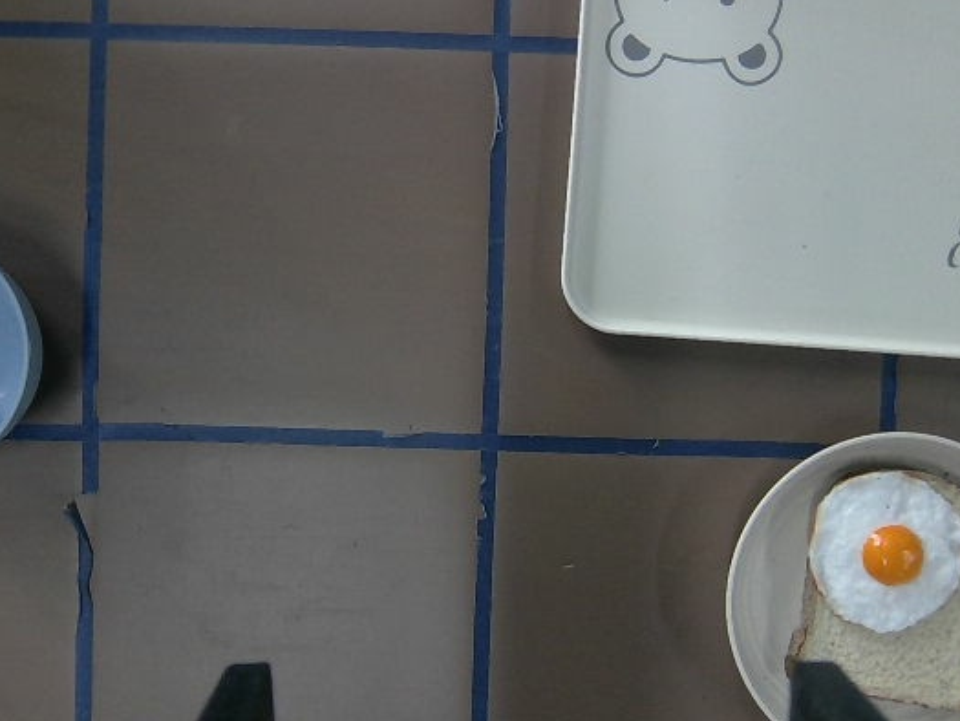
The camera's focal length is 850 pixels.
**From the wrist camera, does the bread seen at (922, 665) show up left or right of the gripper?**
Right

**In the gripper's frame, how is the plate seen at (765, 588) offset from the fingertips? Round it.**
17 centimeters right / 10 centimeters down / 33 centimeters forward

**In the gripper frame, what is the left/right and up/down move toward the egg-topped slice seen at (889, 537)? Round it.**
23 centimeters right / 7 centimeters down

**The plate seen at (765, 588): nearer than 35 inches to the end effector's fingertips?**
Yes

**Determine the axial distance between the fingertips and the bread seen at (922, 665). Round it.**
About 32 centimeters

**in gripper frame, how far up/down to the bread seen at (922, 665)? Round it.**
14 centimeters down

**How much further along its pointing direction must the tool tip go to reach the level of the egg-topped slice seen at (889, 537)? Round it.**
About 32 centimeters

